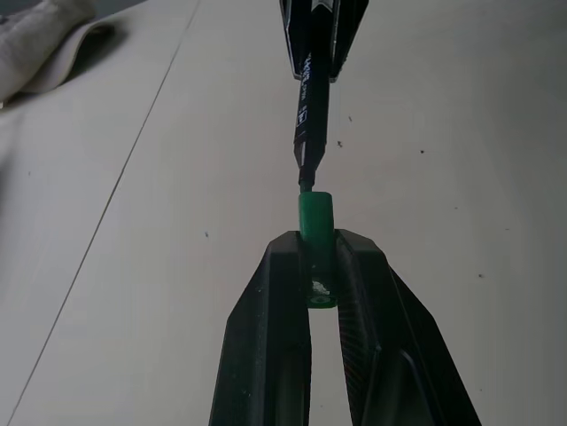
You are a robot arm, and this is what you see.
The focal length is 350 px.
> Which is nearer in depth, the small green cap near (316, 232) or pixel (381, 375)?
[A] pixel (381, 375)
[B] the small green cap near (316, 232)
[A] pixel (381, 375)
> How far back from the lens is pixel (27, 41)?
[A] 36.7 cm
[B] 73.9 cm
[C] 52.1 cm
[A] 36.7 cm
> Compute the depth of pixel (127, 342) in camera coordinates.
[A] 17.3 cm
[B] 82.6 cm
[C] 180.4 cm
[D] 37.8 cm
[A] 17.3 cm
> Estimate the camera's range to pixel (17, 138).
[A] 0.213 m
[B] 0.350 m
[B] 0.350 m
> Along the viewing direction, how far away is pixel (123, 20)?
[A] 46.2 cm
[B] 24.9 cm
[A] 46.2 cm
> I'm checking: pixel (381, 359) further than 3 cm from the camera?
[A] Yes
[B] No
[A] Yes
